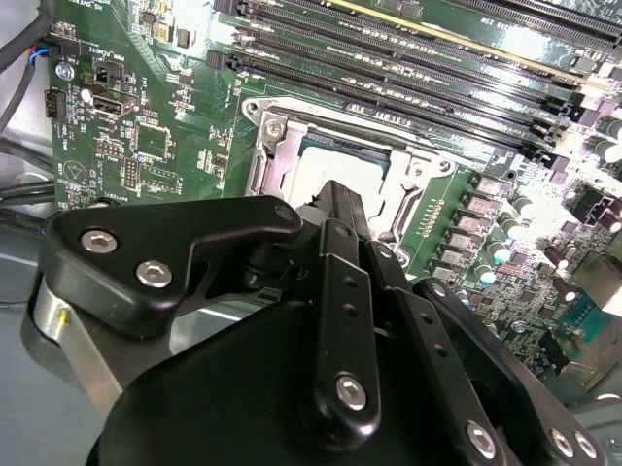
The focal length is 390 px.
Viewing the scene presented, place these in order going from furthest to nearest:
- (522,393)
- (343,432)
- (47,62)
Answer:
(47,62)
(522,393)
(343,432)

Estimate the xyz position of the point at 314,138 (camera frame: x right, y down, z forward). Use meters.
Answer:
(0.002, -0.042, 0.178)

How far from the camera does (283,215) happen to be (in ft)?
0.378

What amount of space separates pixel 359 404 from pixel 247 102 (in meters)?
0.148

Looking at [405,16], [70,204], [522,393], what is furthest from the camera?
[70,204]

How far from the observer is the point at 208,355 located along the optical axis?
0.068 metres

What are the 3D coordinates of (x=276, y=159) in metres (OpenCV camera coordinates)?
(-0.016, -0.033, 0.182)

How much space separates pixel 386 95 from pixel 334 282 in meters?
0.110

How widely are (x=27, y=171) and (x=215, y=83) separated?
0.440 ft

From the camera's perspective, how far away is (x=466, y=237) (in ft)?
0.637

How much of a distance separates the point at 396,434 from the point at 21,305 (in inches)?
8.07

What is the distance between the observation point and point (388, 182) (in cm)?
18.4

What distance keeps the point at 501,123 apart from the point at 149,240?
158 mm

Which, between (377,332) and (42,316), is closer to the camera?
(42,316)

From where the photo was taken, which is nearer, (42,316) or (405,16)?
(42,316)

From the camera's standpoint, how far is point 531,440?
8.1 centimetres

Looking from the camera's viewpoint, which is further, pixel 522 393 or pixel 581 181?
pixel 581 181

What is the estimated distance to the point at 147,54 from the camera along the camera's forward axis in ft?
0.563

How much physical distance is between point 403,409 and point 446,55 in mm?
143

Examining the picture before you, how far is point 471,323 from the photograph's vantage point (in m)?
0.114

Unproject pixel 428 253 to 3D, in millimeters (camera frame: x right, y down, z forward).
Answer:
(64, 13, 208)

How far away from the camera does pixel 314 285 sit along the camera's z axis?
9.5 cm

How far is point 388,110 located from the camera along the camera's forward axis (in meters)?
0.173
